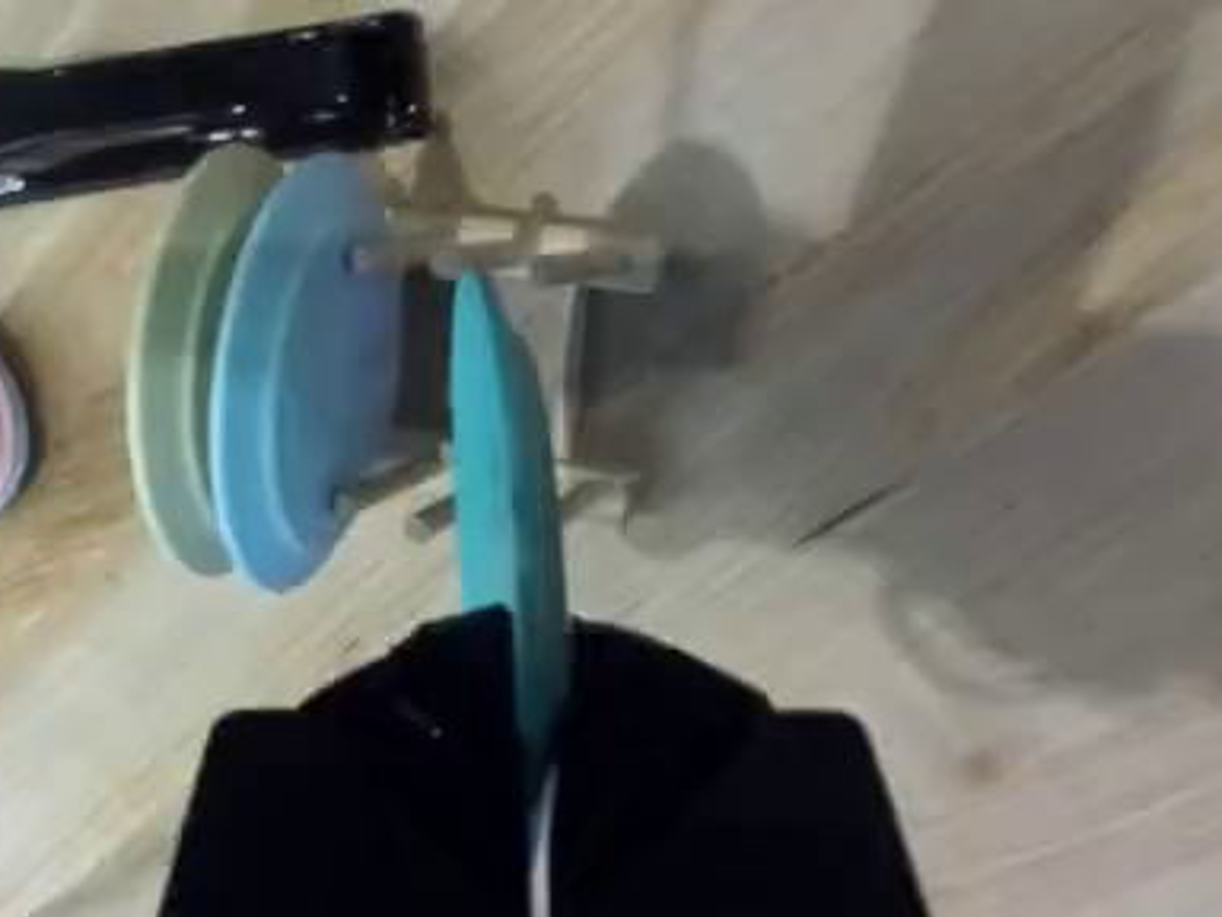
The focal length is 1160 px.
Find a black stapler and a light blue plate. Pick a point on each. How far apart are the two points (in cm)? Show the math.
Black stapler: pixel (90, 125), depth: about 33.4 cm
Light blue plate: pixel (310, 316), depth: about 27.5 cm
Gap across the image: about 10.0 cm
Depth gap = 33.4 - 27.5 = 5.9 cm
Distance = sqrt(gap across the image^2 + depth gap^2) = sqrt(10.0^2 + 5.9^2) = 11.6 cm
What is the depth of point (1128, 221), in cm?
28.9
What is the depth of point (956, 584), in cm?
32.9
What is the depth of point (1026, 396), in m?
0.309
